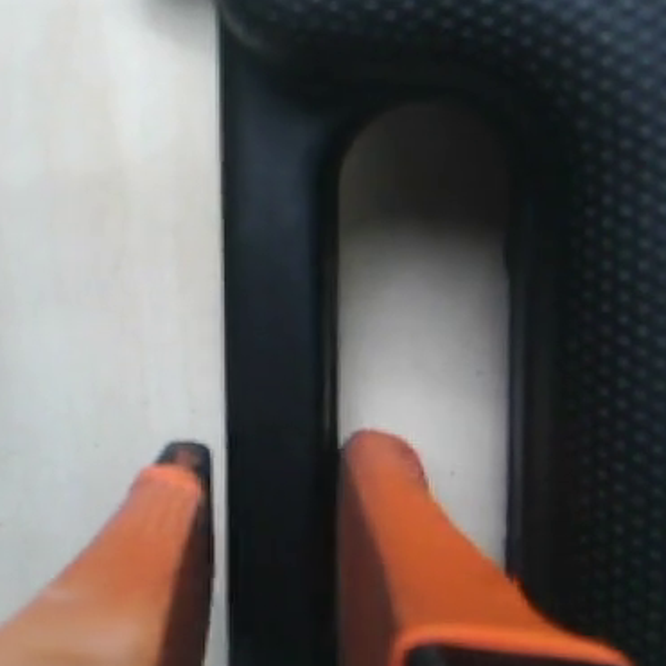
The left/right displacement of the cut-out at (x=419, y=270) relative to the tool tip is 2 cm to the right.
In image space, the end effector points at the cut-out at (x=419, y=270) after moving up.
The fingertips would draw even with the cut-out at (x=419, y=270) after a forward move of 3 cm.
